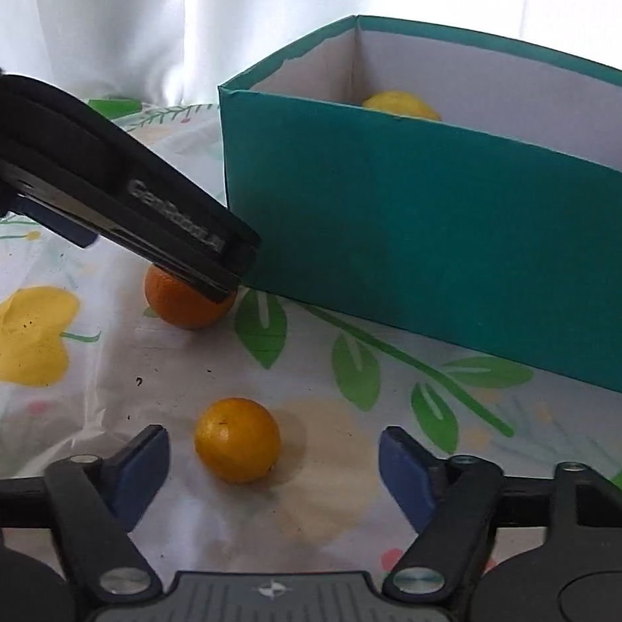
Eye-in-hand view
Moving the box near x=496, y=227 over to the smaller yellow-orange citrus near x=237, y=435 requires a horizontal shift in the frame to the left.
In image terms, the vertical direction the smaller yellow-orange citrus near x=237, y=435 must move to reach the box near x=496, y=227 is up.
